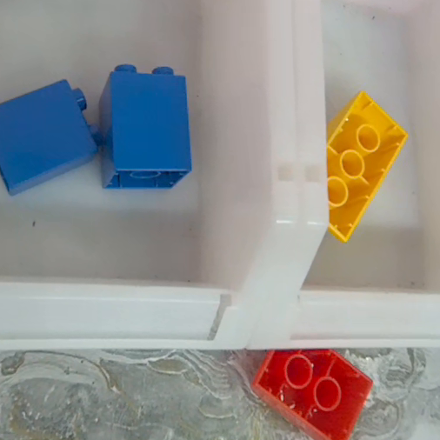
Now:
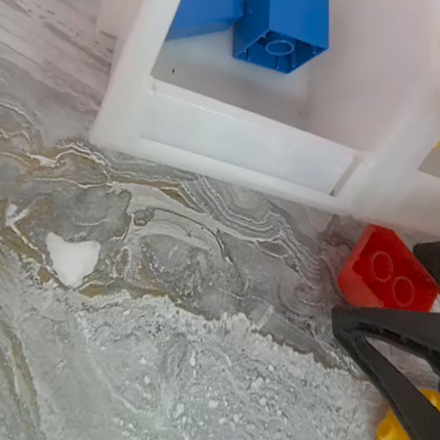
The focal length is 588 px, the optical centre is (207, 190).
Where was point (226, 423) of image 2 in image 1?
out of view
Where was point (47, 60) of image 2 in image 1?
out of view
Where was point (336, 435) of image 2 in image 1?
out of view
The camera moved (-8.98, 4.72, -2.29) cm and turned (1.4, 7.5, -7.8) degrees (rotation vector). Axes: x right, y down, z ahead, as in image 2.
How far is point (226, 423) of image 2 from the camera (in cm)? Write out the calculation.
Same point in image 1: out of view, so can't triangulate
Depth ≈ 24.4 cm
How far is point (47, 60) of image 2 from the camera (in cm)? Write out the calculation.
Same point in image 1: out of view, so can't triangulate
Depth ≈ 23.5 cm
